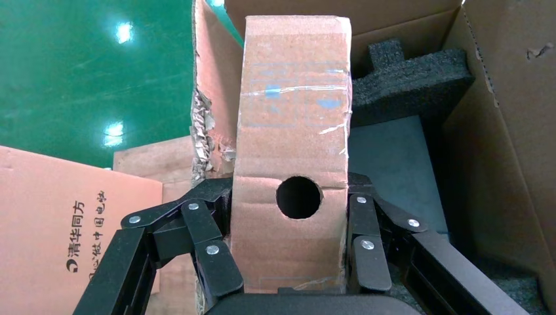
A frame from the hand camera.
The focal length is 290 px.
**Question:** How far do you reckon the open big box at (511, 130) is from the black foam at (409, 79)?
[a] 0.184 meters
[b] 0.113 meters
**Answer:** [b] 0.113 meters

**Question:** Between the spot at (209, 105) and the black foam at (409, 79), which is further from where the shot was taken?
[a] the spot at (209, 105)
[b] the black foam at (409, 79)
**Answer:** [b] the black foam at (409, 79)

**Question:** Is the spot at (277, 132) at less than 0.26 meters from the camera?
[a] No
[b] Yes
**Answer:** [b] Yes

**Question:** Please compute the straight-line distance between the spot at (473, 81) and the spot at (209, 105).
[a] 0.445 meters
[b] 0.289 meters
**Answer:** [b] 0.289 meters

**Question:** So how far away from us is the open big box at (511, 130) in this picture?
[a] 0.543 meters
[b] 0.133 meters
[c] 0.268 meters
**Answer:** [c] 0.268 meters

